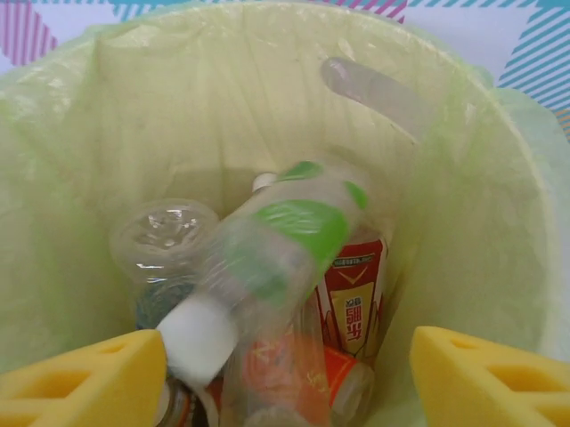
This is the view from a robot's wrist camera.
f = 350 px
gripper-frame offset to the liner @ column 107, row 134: Left 4.4 inches, up 0.8 inches, forward 5.9 inches.
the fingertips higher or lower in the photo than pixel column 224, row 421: Higher.
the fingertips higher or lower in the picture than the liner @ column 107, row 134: Lower.
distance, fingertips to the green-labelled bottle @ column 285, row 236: 3.6 inches.
